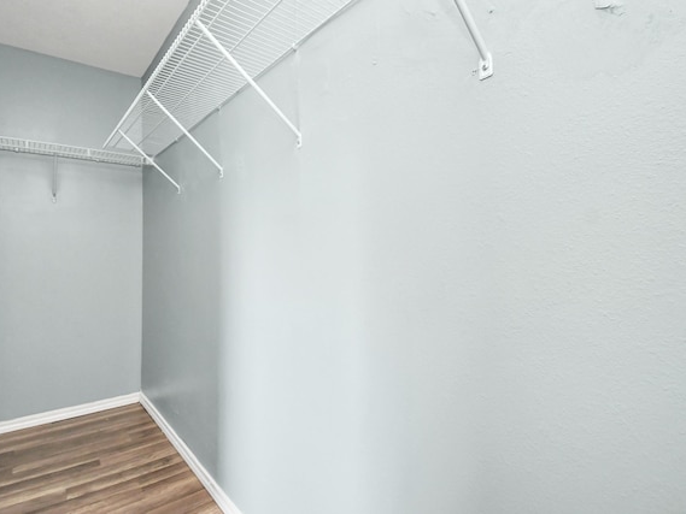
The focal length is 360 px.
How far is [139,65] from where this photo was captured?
2540 millimetres

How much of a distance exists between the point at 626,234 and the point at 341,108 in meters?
0.72

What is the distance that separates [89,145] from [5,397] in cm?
177

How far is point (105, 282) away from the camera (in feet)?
8.53

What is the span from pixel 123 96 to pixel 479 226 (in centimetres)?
298

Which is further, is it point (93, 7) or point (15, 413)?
point (15, 413)

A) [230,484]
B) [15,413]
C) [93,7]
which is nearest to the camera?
[230,484]

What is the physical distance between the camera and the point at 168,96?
1.76m

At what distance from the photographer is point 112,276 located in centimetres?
263

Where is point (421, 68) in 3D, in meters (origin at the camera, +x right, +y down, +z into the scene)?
(0.17, -0.40, 0.77)

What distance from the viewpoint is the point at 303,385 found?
1127mm

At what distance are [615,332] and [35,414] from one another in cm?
319

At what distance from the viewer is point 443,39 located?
73 cm

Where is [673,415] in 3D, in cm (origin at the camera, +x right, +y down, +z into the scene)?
(41, 20, 47)

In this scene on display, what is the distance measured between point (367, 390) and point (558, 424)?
0.44 meters

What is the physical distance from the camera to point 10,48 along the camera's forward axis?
2.23 metres

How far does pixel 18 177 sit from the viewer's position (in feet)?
7.46

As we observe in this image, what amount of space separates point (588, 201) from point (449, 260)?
0.83 feet

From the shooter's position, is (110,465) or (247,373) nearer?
(247,373)

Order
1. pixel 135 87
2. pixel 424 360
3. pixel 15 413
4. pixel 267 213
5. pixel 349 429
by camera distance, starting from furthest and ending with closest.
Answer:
pixel 135 87, pixel 15 413, pixel 267 213, pixel 349 429, pixel 424 360

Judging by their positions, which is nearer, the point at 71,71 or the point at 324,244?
the point at 324,244

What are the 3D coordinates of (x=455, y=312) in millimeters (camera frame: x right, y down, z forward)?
(218, 108, 710)

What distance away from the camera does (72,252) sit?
2473 millimetres
